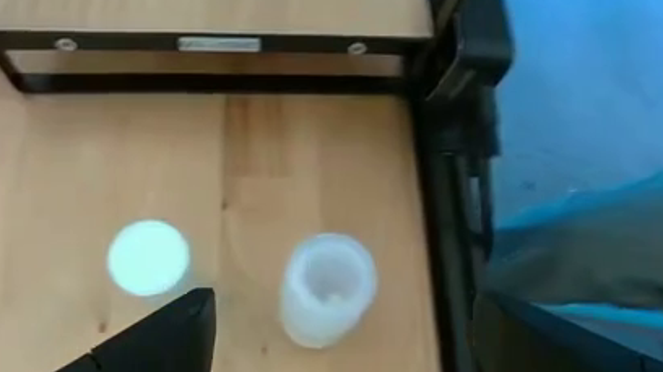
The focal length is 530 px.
**Question:** Hauling the white-capped bottle @ 148,257 over to the translucent bottle @ 329,288, which side of the white-capped bottle @ 148,257 is the leading side, right or left?
**Answer:** right

**Question:** Once the image is turned upside down by a half-turn rotation, is the translucent bottle @ 329,288 on the right or left of the white-capped bottle @ 148,257?
**Answer:** left

